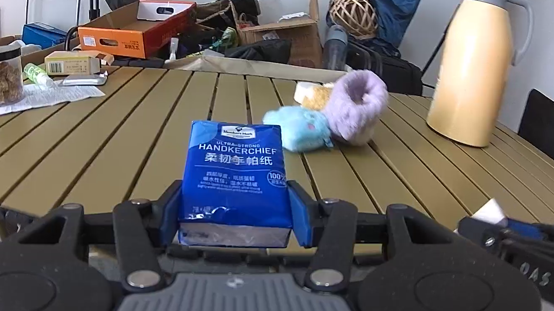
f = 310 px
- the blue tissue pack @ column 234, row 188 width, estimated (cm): 5
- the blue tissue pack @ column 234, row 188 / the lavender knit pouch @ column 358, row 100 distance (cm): 30
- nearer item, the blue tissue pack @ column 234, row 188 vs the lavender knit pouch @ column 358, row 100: blue tissue pack
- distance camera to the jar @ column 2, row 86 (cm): 42
